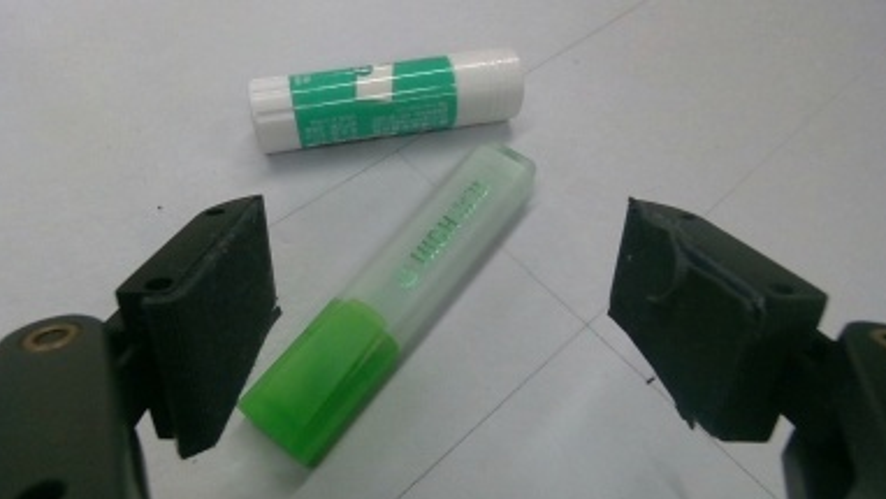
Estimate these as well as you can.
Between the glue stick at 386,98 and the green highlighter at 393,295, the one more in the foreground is the green highlighter.
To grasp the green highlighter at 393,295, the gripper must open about 25 millimetres.
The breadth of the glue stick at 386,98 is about 23 millimetres.
